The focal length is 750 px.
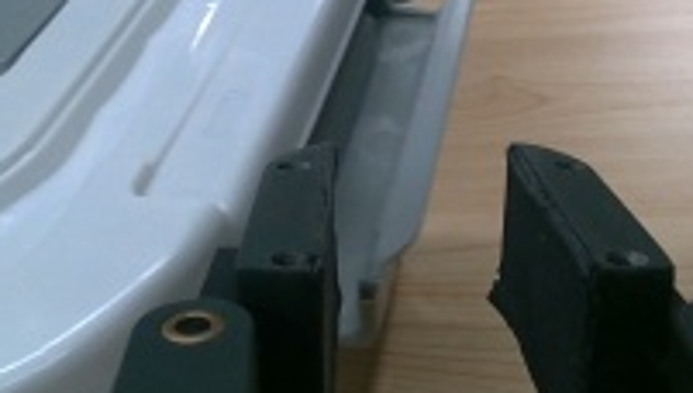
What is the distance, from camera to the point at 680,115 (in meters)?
0.27

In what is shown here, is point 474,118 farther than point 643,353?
Yes

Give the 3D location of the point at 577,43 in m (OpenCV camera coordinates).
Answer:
(0.097, -0.065, 0.311)

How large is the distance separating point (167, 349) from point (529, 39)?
28.1cm

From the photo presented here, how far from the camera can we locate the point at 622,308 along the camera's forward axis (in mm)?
74

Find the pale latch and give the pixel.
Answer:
[422, 118]

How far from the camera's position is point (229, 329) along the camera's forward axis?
2.82 inches

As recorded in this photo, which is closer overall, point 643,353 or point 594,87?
point 643,353

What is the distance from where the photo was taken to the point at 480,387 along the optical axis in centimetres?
21.7

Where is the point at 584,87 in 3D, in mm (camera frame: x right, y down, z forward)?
(94, -43, 291)

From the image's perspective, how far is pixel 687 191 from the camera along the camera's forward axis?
24.4cm

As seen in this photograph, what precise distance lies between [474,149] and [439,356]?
0.09 metres

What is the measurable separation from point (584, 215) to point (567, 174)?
1.2cm

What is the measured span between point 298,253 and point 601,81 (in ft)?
0.79

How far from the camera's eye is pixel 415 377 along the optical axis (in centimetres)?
22.5

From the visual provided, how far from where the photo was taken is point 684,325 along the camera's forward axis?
7.1 centimetres

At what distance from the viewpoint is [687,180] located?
0.809 feet
